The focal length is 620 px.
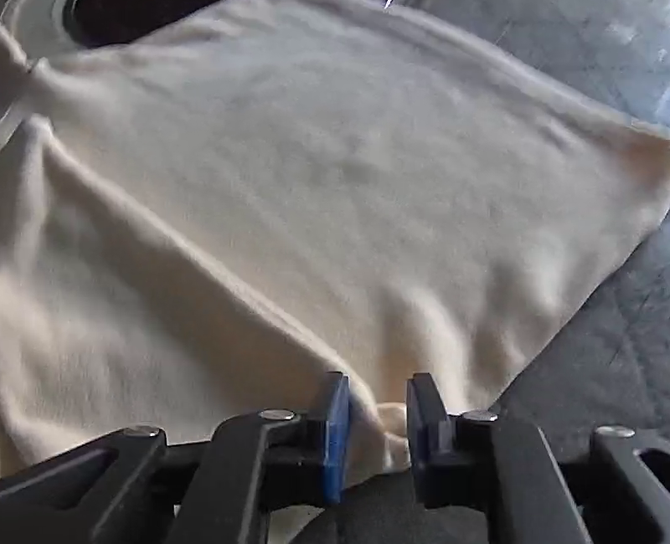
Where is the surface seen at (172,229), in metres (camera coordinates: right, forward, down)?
(-0.063, 0.234, -0.016)

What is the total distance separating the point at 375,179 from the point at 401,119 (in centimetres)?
4.3

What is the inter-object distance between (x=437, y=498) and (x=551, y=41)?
0.318m

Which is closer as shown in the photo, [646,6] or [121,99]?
[121,99]

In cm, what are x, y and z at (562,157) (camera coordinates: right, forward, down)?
(10.1, 25.7, -5.0)

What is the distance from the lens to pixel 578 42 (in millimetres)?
338

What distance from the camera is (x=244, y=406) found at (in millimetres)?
183

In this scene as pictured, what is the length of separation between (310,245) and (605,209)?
0.121 metres

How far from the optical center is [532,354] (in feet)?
0.634

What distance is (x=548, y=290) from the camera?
0.207m

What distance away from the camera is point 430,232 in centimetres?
23.1

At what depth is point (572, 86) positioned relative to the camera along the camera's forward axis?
0.305 meters

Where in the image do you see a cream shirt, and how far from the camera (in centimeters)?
(294, 192), 24.6 centimeters

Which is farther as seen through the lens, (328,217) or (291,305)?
(328,217)

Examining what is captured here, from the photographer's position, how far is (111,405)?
0.182 metres

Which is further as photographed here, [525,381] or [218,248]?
[218,248]

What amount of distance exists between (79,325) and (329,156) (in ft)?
0.407

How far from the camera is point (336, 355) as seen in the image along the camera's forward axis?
0.188 meters
